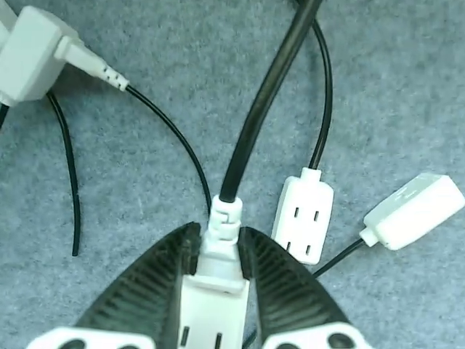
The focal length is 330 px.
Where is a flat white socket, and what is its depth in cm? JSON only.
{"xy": [304, 217], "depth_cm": 19.7}
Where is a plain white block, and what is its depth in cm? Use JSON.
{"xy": [414, 211], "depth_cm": 18.4}
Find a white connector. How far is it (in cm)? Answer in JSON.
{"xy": [221, 265], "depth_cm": 12.0}
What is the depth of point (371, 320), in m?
0.221
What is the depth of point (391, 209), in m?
0.188
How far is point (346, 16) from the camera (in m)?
0.200
